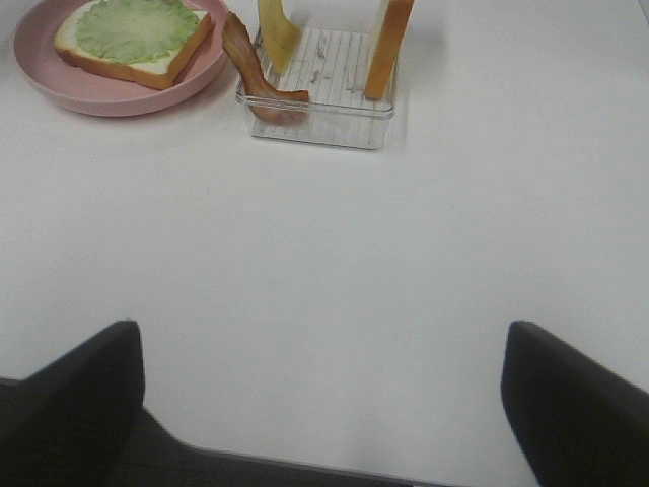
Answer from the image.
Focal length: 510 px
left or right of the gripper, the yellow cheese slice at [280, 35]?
The yellow cheese slice at [280, 35]? left.
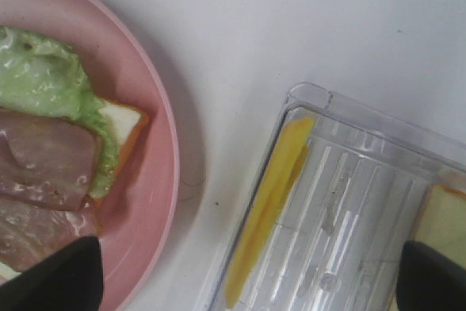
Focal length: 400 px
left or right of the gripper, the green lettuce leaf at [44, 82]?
The green lettuce leaf at [44, 82]? left.
